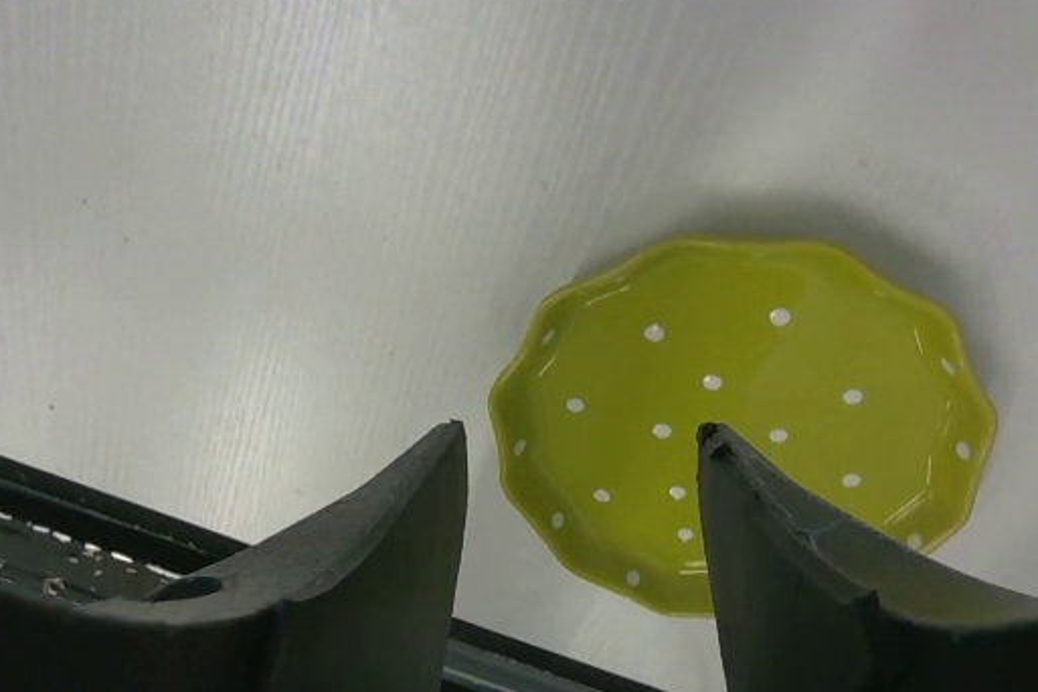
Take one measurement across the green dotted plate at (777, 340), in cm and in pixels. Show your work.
True size: about 18.6 cm
Edge pixels: (502, 480), (961, 349)
Size in pixels = sqrt((961 - 502)^2 + (480 - 349)^2) = 477 px
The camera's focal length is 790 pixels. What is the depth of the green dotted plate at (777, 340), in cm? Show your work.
Depth = focal length * true size / size in pixels = 790 * 18.6 / 477 = 30.8 cm
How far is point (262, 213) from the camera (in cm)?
30.9
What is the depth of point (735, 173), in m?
0.276
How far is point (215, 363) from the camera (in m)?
0.352
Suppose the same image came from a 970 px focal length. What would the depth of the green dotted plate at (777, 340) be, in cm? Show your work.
Depth = focal length * true size / size in pixels = 970 * 18.6 / 477 = 37.8 cm
